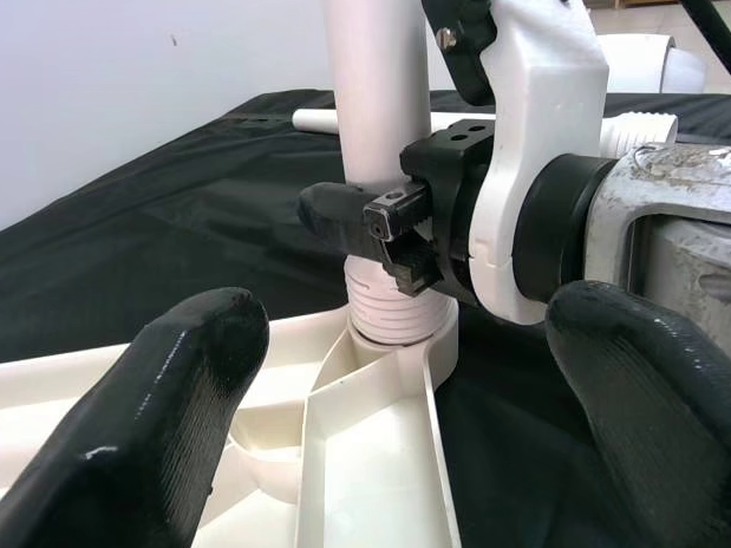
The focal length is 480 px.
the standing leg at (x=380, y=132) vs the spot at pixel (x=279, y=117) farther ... The spot at pixel (x=279, y=117)
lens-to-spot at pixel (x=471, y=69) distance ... 0.14 m
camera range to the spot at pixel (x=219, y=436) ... 0.08 m
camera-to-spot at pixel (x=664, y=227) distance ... 0.10 m
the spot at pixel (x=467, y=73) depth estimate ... 0.14 m
